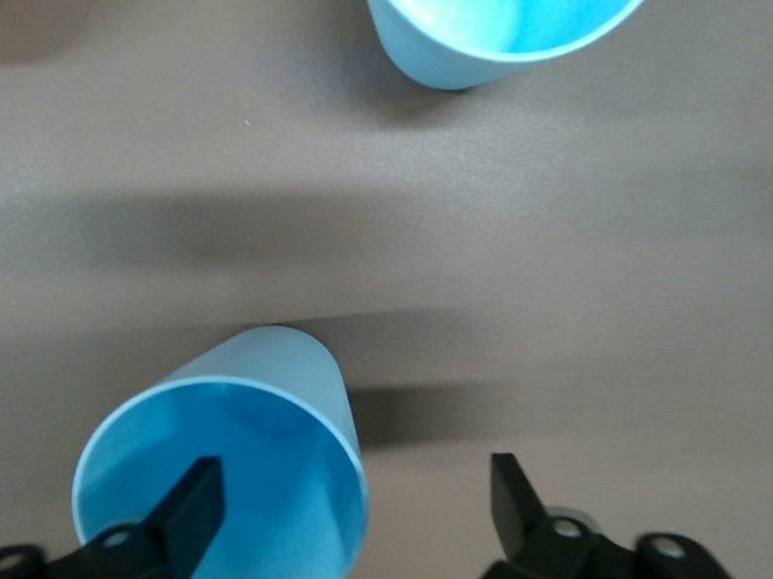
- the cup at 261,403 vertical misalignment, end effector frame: Up by 7 millimeters
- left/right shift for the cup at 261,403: Left by 44 millimeters
